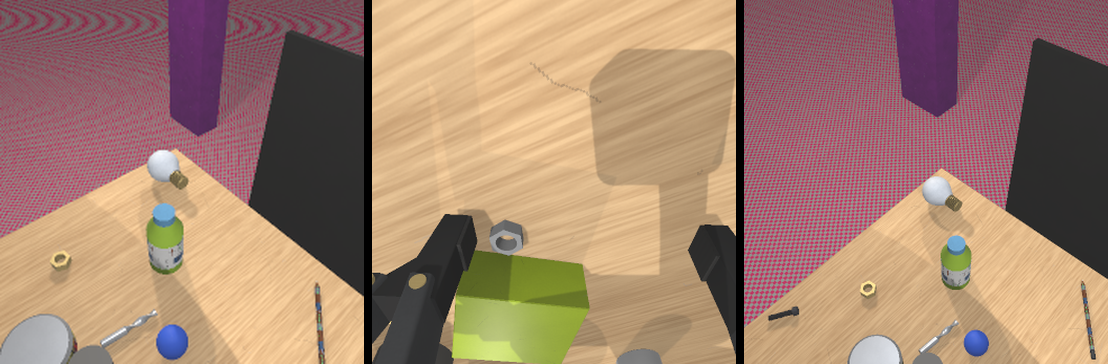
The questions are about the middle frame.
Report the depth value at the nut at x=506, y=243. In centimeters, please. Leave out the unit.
12
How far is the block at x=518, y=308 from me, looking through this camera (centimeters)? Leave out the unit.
11
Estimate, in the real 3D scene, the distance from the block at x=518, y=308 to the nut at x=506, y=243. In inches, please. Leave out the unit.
1
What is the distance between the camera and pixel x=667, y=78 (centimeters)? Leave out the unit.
9
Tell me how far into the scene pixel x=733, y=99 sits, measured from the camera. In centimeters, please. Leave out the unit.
9
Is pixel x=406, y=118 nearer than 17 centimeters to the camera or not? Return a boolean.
true
